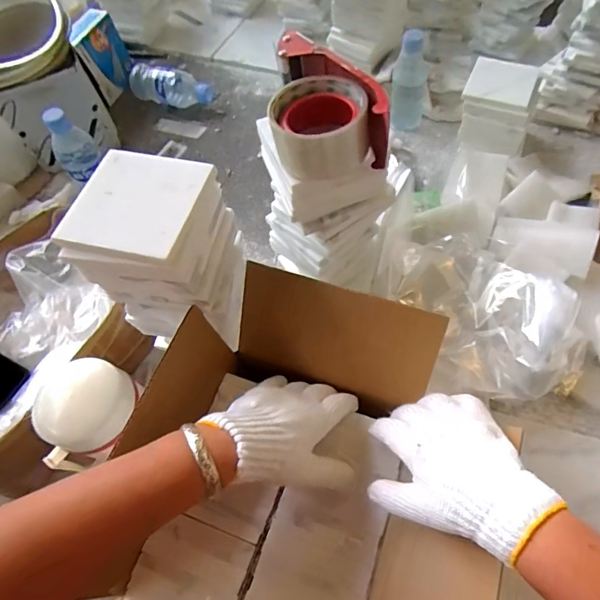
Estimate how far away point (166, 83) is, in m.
0.80
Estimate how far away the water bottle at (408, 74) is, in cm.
72.7
